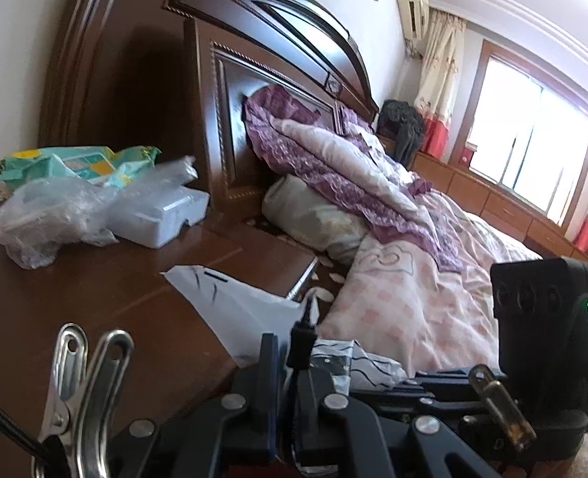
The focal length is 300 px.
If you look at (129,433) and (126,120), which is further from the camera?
(126,120)

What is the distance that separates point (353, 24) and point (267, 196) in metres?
1.195

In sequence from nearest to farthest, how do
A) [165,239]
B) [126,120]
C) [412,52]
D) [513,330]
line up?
[513,330]
[165,239]
[126,120]
[412,52]

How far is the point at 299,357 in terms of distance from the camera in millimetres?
96

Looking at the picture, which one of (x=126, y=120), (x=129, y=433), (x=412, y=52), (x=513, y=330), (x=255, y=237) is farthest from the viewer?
(x=412, y=52)

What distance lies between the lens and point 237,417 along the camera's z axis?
0.069 metres

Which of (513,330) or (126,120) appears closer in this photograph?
(513,330)

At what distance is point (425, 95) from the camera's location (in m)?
2.373

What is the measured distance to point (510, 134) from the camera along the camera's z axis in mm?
2360

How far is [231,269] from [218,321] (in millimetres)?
133

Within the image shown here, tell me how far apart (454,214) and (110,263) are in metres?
0.924

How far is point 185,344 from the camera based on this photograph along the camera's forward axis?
0.163 m

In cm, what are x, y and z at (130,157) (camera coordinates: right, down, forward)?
(-22.3, -11.8, 34.9)

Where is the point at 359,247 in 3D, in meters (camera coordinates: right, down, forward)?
(0.105, 0.013, 0.461)

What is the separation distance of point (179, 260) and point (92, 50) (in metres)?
0.339

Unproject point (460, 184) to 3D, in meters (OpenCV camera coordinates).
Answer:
(1.507, -0.524, 2.331)

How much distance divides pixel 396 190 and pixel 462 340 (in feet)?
0.977

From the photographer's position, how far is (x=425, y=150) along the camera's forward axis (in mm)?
2454

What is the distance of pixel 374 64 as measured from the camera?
1697 millimetres

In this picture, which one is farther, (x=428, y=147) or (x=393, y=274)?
(x=428, y=147)

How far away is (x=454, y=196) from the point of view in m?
2.366

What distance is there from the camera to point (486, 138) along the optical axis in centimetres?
248.1

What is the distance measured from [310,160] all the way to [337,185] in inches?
2.81
